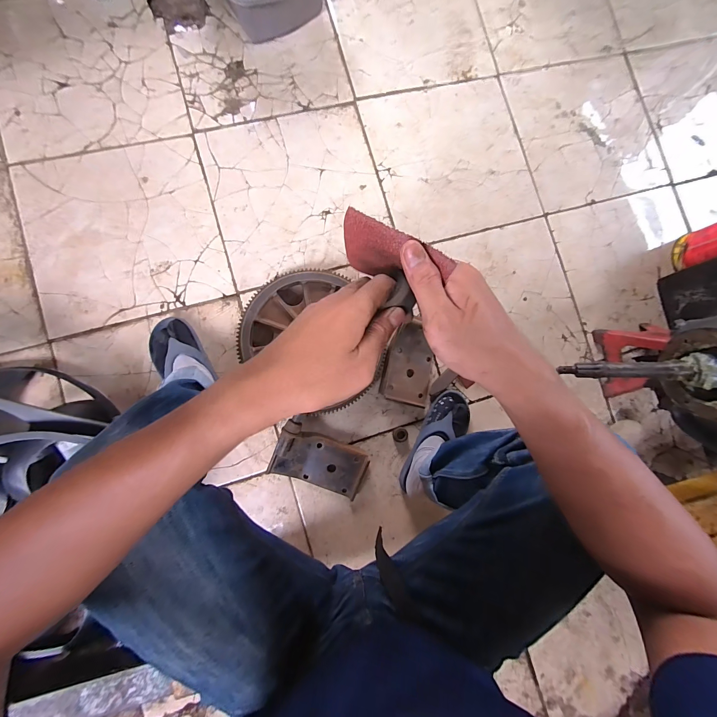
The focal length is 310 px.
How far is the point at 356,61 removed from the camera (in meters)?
0.771

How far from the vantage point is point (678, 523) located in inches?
8.35

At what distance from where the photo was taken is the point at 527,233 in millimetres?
803

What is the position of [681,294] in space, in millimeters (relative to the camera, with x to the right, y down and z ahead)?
(811, -161, 769)

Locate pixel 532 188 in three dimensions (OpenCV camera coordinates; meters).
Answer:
(0.456, -0.447, 0.804)

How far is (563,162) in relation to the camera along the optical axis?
0.815 metres

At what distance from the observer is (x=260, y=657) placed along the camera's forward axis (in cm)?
29.6

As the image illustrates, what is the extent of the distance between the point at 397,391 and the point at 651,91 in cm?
112.8

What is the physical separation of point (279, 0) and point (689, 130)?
1150 millimetres

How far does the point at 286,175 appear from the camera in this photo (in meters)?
0.742

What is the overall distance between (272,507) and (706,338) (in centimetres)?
82.2

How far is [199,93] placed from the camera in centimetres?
74.1

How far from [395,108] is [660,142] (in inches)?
30.10

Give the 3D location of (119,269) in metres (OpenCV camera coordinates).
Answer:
(-0.533, -0.198, 0.682)

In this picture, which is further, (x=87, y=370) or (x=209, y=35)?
(x=209, y=35)

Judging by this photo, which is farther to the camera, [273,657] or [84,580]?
[273,657]

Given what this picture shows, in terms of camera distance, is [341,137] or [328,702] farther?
[341,137]

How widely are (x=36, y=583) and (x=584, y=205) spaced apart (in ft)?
3.769

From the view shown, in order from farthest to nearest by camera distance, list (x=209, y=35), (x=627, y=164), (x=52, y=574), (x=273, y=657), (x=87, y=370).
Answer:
1. (x=627, y=164)
2. (x=209, y=35)
3. (x=87, y=370)
4. (x=273, y=657)
5. (x=52, y=574)

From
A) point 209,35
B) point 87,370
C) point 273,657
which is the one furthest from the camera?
point 209,35

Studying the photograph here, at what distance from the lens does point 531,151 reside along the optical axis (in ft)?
2.676

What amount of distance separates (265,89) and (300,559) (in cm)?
100.5

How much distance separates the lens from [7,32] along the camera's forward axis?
0.695 metres
